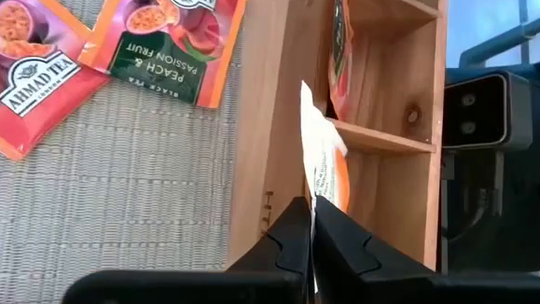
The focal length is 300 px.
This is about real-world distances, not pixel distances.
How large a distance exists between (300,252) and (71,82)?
12.9cm

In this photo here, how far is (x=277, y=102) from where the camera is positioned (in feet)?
0.57

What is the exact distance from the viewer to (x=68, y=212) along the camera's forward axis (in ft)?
0.43

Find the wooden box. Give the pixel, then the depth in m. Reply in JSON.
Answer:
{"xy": [267, 126], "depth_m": 0.174}

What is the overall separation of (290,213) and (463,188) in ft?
0.54

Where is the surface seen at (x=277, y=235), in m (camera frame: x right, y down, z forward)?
(0.002, 0.020, 0.072)

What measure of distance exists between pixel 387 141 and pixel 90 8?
157mm

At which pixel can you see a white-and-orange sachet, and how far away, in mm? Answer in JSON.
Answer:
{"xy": [322, 168], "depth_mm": 101}

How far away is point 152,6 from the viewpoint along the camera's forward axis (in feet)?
0.49

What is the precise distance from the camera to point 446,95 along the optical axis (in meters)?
0.20

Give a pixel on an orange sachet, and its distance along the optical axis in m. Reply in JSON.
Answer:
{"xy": [339, 50], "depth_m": 0.137}

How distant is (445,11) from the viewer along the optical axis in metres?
0.17

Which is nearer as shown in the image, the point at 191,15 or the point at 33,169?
the point at 33,169

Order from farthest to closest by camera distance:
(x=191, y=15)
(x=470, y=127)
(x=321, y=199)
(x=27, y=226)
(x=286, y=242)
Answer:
(x=470, y=127) > (x=191, y=15) > (x=27, y=226) > (x=321, y=199) > (x=286, y=242)

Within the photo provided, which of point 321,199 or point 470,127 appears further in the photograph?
point 470,127

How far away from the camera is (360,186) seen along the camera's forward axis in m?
0.18

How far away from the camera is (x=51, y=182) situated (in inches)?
5.11

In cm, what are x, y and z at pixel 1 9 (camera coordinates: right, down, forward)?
(-11.2, -5.9, 12.6)

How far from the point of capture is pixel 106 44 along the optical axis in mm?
140

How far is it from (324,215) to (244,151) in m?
0.09
